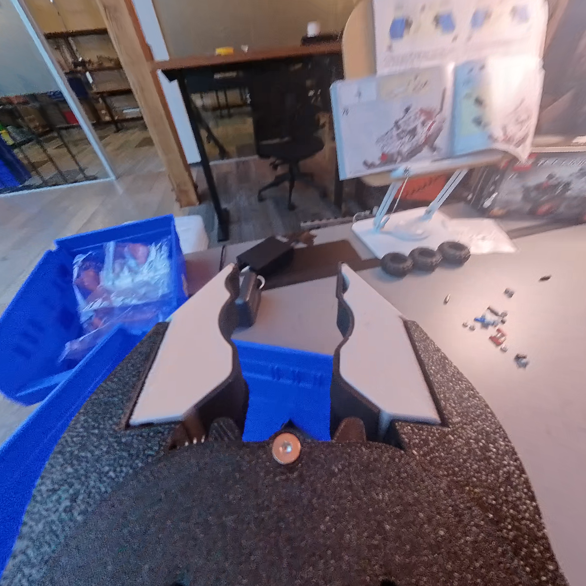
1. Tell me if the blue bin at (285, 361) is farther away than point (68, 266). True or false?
false
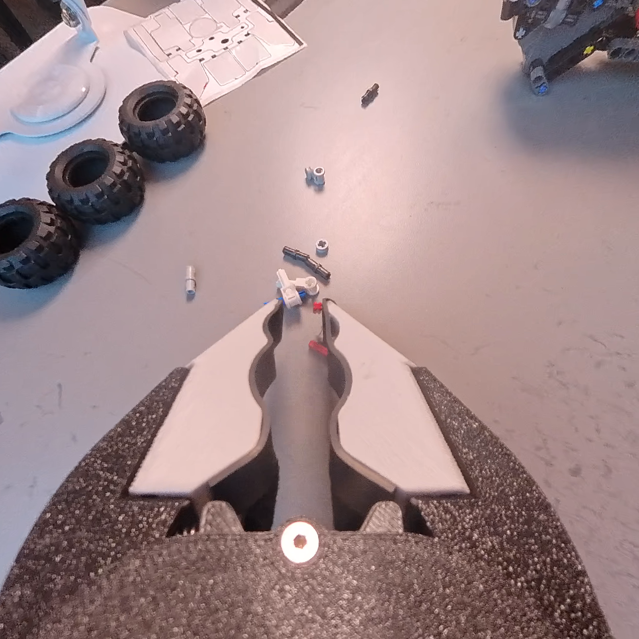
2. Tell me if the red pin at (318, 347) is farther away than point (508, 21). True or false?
false
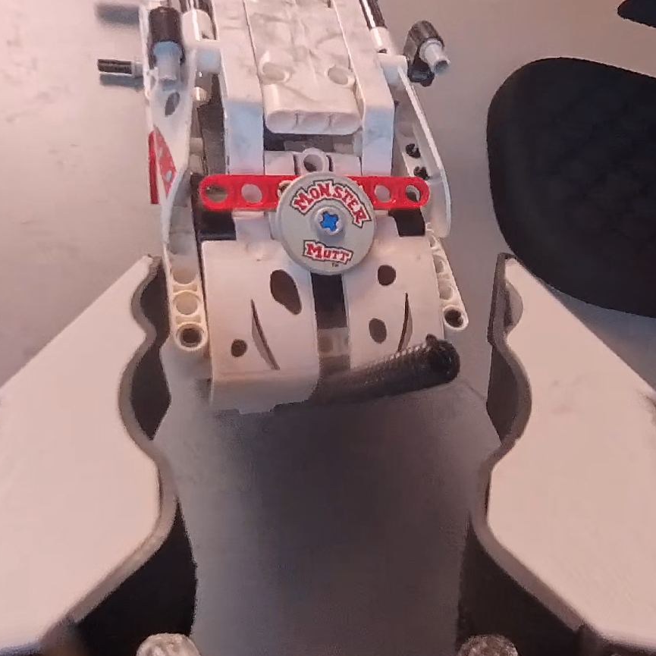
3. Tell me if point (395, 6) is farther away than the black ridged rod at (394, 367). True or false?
true
